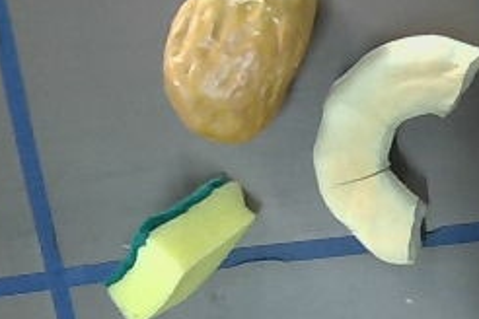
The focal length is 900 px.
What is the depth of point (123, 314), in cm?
42.5
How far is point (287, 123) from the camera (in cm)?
43.0
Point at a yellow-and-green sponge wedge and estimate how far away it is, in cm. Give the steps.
Position in the image: (185, 240)
Edges: (111, 295), (246, 206)
Size in pixels = √((246 − 111)² + (295 − 206)²) = 162 px
True size ≈ 7.5 cm
Distance from the camera = focal length × true size ÷ size in pixels = 900 × 7.5 ÷ 162 = 41.7 cm
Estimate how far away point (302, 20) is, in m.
0.377
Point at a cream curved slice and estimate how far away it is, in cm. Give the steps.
Position in the image: (415, 74)
Edges: (352, 231), (419, 36)
Size in pixels = √((419 − 352)² + (231 − 36)²) = 206 px
True size ≈ 9.2 cm
Distance from the camera = focal length × true size ÷ size in pixels = 900 × 9.2 ÷ 206 = 40.2 cm
